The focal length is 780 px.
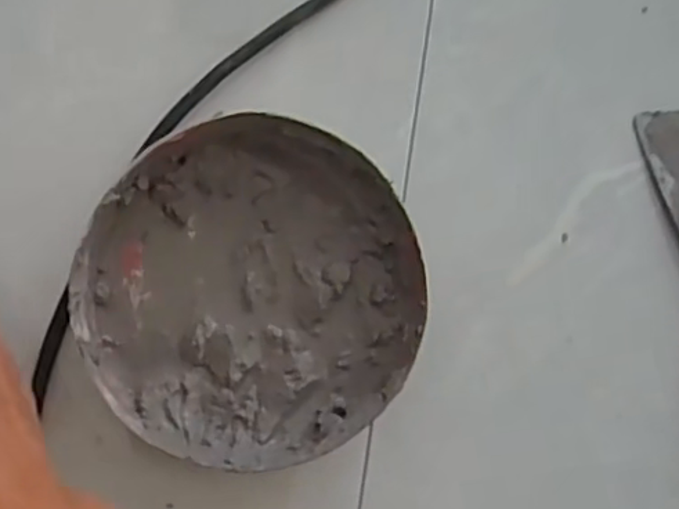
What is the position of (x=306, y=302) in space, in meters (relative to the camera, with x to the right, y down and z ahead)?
(-0.018, 0.026, 0.416)

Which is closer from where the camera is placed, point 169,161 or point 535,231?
point 169,161

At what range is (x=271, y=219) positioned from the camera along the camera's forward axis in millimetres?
419

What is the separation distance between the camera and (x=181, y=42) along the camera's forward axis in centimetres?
41.8

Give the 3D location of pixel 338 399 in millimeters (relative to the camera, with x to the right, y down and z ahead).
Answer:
(-1, 76, 410)

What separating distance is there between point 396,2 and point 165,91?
5.67 inches

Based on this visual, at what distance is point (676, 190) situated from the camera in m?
0.479

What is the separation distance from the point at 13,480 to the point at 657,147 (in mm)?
397

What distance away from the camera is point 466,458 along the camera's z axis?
0.433 metres

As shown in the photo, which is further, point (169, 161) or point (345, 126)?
point (345, 126)

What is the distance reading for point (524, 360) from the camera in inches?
17.65

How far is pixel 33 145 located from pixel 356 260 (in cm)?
18.1

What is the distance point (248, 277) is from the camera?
1.357ft

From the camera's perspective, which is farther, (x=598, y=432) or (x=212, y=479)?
(x=598, y=432)

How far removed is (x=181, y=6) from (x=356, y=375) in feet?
0.719

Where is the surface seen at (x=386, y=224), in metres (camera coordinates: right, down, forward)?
(0.024, -0.015, 0.418)

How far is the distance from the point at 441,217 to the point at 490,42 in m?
0.110

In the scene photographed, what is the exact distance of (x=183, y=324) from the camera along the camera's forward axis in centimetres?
40.5

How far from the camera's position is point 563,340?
45.5cm

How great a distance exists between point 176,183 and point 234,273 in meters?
0.056

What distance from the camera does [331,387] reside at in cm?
41.2
